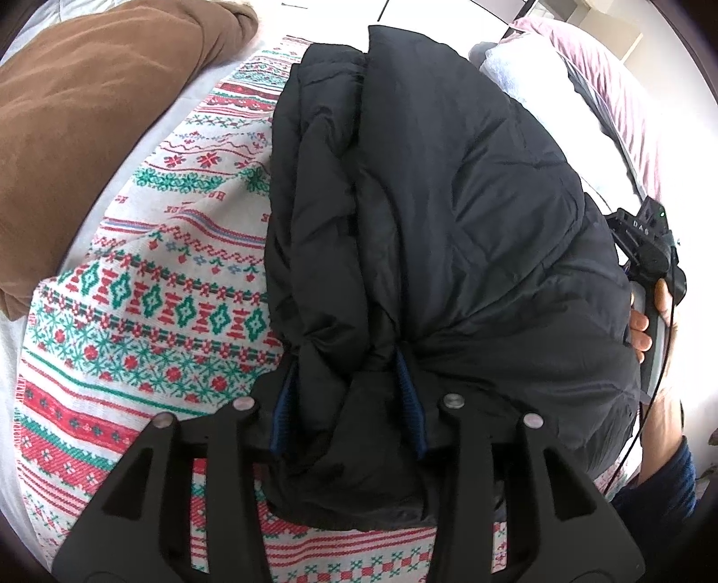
[request] Can you tell how far the black puffer jacket located at (440,189) is from the camera in m? Reply in plain English.
[reply] The black puffer jacket located at (440,189) sits about 0.121 m away.
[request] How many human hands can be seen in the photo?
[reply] One hand
[request] Camera-to-spot at pixel (417,297) range in m? Reply in plain English.
[reply] Approximately 0.118 m.
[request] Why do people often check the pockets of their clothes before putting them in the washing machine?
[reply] They want to remove things like coins, keys or tissues that could get damaged or make a mess.
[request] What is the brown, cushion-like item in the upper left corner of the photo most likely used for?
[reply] It is normally used for resting the head or body on comfortably.
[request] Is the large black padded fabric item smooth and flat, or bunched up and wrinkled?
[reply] Bunched up and wrinkled
